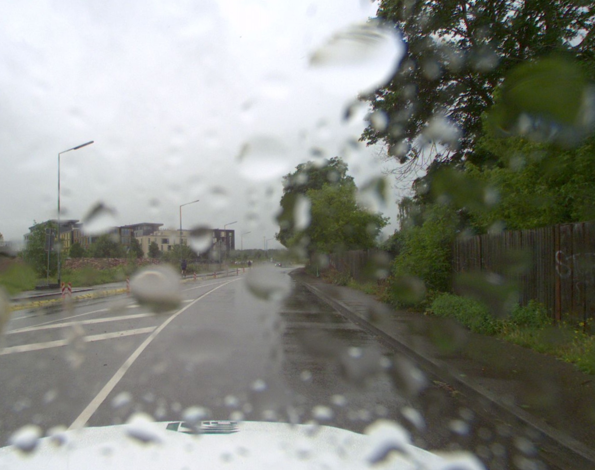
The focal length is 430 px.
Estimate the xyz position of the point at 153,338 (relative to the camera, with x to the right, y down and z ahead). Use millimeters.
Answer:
(-2823, 2002, 8010)

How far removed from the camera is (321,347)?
806 centimetres

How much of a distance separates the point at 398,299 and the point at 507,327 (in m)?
4.90

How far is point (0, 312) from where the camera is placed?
12.1 meters

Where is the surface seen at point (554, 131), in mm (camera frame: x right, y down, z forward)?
(5448, -2240, 11417)

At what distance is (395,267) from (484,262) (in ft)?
8.19

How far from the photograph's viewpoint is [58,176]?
24.5m

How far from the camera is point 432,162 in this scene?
30.7 m

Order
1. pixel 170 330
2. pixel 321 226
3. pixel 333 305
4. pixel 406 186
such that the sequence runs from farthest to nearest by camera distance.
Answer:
pixel 321 226 → pixel 406 186 → pixel 333 305 → pixel 170 330

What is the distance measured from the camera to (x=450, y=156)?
3085 cm

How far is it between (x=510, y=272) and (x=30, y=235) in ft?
120

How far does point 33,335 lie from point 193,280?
97.6ft

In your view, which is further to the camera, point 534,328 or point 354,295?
point 354,295

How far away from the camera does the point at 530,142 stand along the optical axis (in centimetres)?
1173

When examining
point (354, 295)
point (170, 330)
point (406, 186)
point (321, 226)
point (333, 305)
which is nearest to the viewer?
point (170, 330)

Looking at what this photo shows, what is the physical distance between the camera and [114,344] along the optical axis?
733 centimetres

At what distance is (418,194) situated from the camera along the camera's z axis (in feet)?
85.5

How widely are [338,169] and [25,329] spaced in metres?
45.1

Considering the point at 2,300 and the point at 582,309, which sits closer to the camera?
the point at 582,309

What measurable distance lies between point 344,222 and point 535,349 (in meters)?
30.9

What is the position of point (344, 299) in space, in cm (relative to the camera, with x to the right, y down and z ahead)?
(149, 232, 1637)

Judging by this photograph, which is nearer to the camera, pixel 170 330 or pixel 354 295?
pixel 170 330

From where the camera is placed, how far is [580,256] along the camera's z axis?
827 centimetres
